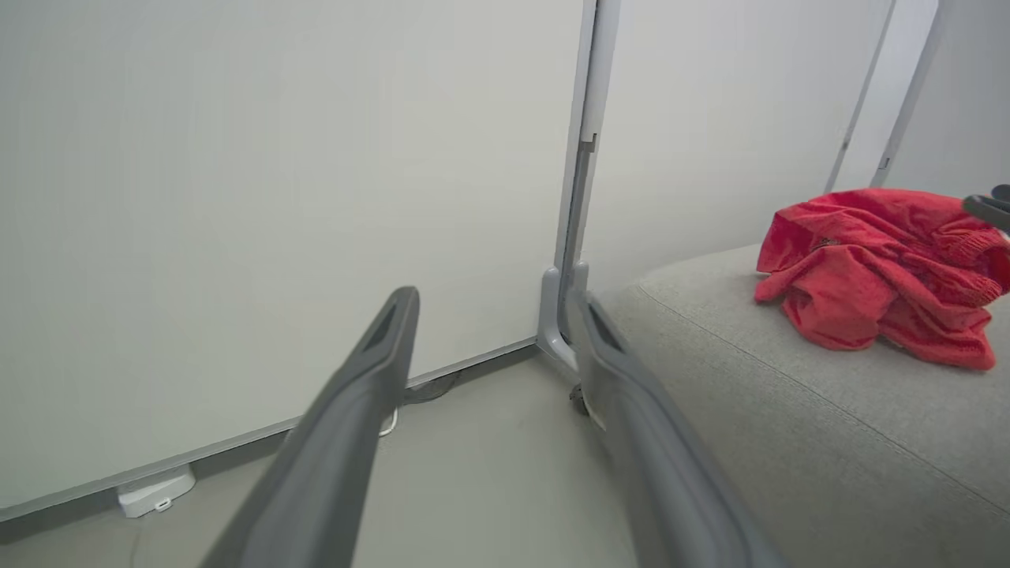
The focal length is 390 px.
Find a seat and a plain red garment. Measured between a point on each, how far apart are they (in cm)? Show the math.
Seat: at (857, 436), depth ≈ 31.0 cm
Plain red garment: at (885, 263), depth ≈ 33.7 cm
Difference across the image ≈ 15.5 cm
Depth difference = 33.7 − 31.0 = 2.7 cm
Distance = √(difference across the image² + depth difference²) = √(15.5² + 2.7²) = 15.7 cm
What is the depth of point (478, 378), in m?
0.830
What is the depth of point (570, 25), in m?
0.596
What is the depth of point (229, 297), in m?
0.498
